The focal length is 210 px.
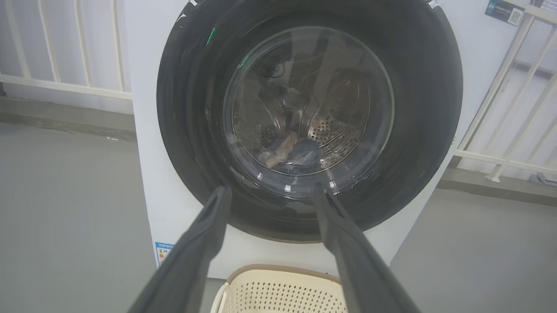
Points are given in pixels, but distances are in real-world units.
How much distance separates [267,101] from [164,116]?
0.546 feet

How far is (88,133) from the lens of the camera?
0.999 m

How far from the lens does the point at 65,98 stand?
1.030m

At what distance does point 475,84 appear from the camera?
0.330 m

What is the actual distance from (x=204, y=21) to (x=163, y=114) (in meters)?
0.142

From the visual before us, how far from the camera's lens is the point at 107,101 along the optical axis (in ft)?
3.437

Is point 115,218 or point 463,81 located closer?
point 463,81

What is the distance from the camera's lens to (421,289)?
1.924ft

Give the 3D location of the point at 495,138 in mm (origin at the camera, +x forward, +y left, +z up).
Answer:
(884, -954, 57)

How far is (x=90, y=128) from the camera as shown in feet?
3.222

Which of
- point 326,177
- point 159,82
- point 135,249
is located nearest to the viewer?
point 159,82

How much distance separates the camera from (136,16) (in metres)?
0.275

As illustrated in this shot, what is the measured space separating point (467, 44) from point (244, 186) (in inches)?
16.69

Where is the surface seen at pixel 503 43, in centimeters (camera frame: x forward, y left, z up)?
(30.4, -35.0, 16.8)

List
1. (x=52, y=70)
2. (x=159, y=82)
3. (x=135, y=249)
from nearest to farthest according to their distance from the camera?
(x=159, y=82), (x=135, y=249), (x=52, y=70)

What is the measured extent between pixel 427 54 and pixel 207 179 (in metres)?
0.380

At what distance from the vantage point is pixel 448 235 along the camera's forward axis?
823 millimetres

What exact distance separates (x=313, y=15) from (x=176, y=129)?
0.824 ft

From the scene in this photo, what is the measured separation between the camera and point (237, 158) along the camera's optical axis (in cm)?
39.1

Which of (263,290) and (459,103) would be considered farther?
(263,290)

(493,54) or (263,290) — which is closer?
(493,54)

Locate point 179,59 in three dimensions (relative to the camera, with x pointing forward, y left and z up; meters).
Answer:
(0.275, 0.129, 0.121)

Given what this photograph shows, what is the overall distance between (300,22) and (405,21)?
0.135 m
